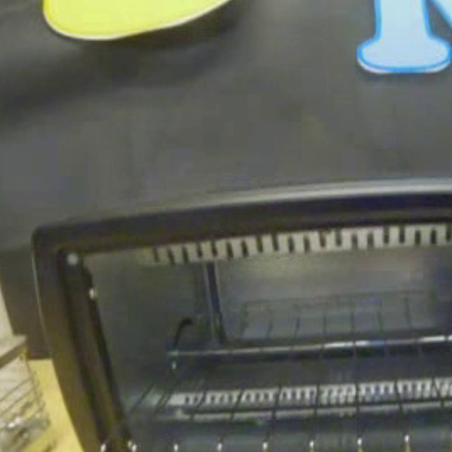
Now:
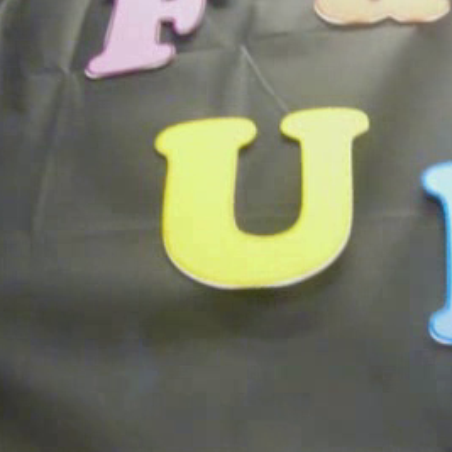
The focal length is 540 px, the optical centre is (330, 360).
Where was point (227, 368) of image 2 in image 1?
[116, 128]
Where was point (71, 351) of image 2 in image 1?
out of view
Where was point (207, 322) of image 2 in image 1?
[94, 81]
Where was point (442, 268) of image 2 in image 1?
[369, 1]
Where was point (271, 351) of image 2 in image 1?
[166, 102]
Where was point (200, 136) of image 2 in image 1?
out of view
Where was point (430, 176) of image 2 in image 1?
out of view
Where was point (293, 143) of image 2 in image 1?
out of view
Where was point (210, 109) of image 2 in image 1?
out of view
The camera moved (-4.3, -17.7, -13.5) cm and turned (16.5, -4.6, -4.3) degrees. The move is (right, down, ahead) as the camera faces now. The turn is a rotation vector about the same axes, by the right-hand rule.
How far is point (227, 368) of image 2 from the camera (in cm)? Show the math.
In image 1: (116, 128)
Lens distortion: too large to triangulate
Depth by eye: about 80.7 cm
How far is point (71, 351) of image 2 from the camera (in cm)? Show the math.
In image 1: out of view, so can't triangulate
Depth by eye: about 80.4 cm
